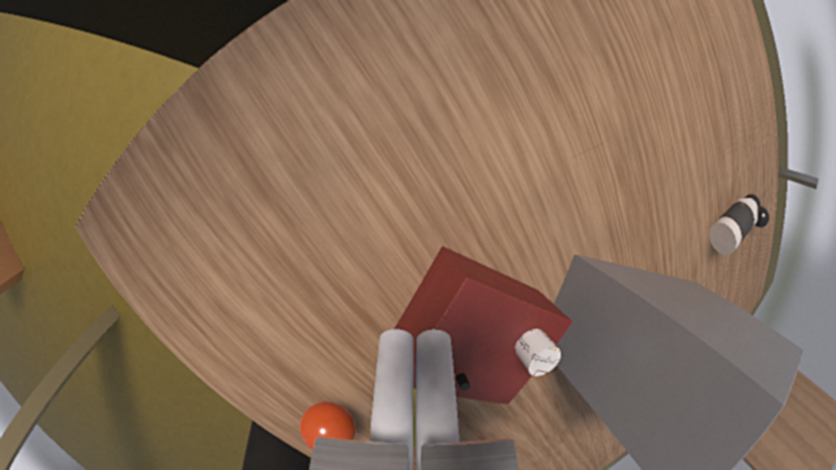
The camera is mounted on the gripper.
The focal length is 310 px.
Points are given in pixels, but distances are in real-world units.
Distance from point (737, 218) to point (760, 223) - 16.1 centimeters
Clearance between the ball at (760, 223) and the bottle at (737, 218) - 6.2 centimeters
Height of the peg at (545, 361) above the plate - 1.8 centimeters
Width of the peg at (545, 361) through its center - 2.1 centimeters
